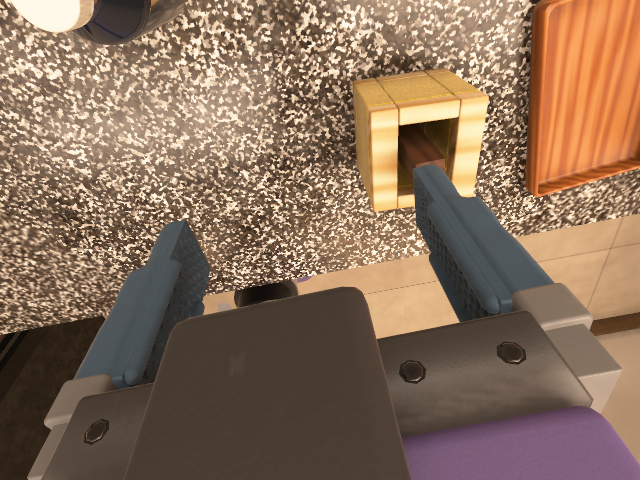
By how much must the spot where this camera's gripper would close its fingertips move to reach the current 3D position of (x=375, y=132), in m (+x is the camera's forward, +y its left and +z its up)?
(0.156, -0.054, 0.084)

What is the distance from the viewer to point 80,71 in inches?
14.31

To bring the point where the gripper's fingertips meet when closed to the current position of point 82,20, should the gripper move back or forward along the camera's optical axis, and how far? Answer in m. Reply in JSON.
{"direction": "forward", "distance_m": 0.036}

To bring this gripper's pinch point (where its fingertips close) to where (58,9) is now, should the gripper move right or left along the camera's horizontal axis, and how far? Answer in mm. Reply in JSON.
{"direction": "left", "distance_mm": 126}

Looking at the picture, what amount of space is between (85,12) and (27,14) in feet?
0.086

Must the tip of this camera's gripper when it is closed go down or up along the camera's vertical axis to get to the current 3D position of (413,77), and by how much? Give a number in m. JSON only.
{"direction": "up", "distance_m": 0.157}

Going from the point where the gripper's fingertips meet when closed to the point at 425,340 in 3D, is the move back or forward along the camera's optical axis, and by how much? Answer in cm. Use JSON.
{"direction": "back", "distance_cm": 8.7}

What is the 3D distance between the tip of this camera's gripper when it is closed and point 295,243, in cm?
35.7

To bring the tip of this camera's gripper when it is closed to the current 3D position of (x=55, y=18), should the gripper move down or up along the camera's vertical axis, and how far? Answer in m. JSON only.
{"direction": "up", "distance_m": 0.106}

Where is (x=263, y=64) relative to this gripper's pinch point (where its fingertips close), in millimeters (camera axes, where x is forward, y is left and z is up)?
(214, 51, 171)

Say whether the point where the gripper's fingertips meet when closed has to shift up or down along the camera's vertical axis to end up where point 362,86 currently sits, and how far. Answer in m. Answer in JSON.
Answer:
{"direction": "up", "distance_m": 0.146}

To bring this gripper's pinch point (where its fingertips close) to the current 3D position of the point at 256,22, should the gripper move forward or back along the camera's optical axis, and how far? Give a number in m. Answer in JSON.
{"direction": "forward", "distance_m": 0.192}

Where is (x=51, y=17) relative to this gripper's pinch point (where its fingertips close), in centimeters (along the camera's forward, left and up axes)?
(2.9, 13.1, 10.6)

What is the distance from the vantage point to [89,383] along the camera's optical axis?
9.0 cm

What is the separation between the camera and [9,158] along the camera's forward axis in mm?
410

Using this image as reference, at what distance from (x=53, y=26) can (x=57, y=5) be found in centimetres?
1.1

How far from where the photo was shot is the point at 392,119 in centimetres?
30.9

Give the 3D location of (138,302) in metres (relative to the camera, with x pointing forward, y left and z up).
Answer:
(0.114, 0.057, -0.019)

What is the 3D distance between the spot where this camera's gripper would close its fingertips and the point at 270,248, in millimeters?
364
